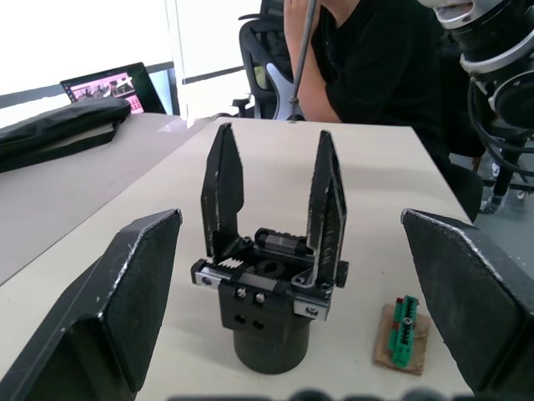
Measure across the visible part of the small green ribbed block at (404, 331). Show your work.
True size ≈ 1.3 cm
Edge pixels: (391, 330), (414, 332)
Apparent size = sqrt((414 - 391)^2 + (332 - 330)^2) = 23 px
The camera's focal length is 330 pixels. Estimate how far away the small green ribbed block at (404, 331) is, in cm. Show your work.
Depth = focal length * true size / apparent size = 330 * 1.3 / 23 = 18.7 cm
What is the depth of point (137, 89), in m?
1.032
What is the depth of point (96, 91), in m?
0.891
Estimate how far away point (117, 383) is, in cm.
6.5
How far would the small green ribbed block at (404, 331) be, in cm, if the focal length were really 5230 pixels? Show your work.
Depth = focal length * true size / apparent size = 5230 * 1.3 / 23 = 295.6 cm
